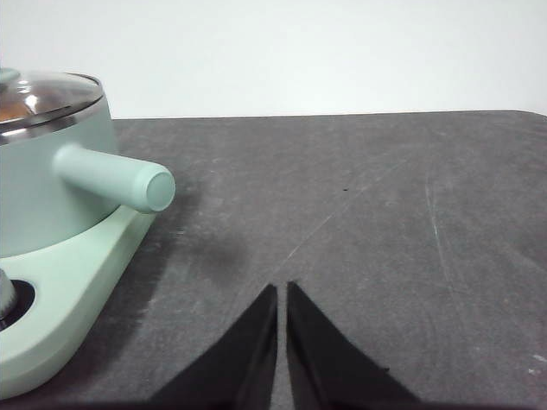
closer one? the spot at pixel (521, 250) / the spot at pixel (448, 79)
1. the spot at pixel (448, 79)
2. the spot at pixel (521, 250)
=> 2
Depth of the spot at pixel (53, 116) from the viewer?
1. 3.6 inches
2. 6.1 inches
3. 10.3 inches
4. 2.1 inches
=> 3
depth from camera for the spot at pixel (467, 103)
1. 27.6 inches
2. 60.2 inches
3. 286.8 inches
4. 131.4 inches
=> 1
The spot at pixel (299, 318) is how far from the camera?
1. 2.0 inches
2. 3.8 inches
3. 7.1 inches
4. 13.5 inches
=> 2
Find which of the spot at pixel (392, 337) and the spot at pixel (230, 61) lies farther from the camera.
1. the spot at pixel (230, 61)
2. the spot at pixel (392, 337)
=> 1
